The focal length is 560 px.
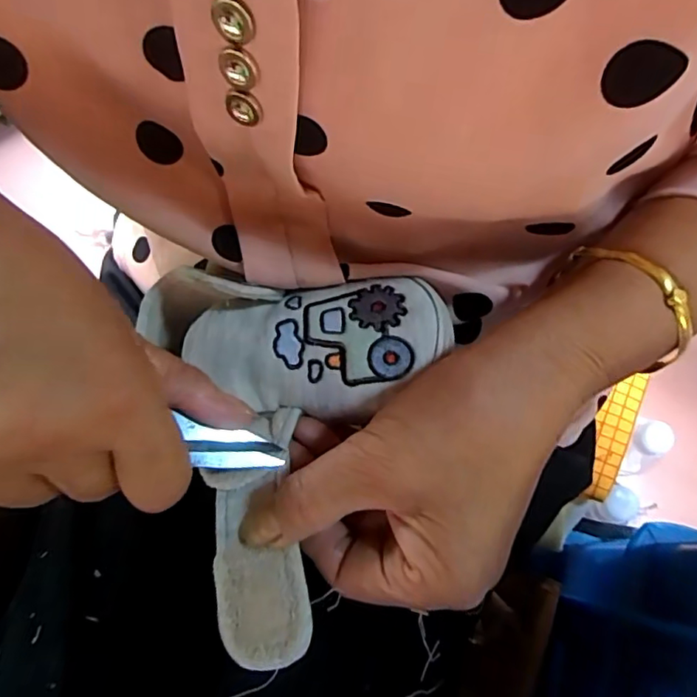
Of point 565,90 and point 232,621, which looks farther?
point 232,621

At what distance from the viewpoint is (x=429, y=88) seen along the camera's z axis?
0.505 ft

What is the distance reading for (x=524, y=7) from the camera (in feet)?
0.44

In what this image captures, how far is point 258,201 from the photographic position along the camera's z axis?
0.23 metres

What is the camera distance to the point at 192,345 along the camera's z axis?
0.23 m

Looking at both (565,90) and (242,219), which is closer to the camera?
(565,90)

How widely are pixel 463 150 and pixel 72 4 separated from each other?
0.418ft

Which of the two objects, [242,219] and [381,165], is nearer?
[381,165]

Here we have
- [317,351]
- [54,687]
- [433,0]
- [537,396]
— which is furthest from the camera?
[54,687]

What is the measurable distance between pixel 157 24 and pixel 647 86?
139 millimetres

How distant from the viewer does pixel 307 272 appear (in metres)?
0.23

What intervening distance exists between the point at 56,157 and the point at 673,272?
9.02 inches

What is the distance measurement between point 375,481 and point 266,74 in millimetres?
126

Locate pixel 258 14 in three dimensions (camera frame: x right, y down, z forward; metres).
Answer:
(-0.024, -0.087, 0.147)

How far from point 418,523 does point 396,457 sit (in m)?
0.02

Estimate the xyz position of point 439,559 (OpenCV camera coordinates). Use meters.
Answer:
(0.028, 0.066, 0.174)

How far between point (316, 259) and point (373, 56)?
9.1 centimetres

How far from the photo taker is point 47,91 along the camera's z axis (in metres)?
0.20

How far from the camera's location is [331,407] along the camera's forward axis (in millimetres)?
222

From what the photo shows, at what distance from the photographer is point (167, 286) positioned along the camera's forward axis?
0.26 meters

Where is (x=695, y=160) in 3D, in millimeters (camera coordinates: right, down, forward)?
(137, -74, 226)

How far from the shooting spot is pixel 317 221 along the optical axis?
0.767 ft

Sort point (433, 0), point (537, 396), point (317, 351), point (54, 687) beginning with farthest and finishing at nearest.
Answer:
point (54, 687) > point (317, 351) > point (537, 396) > point (433, 0)
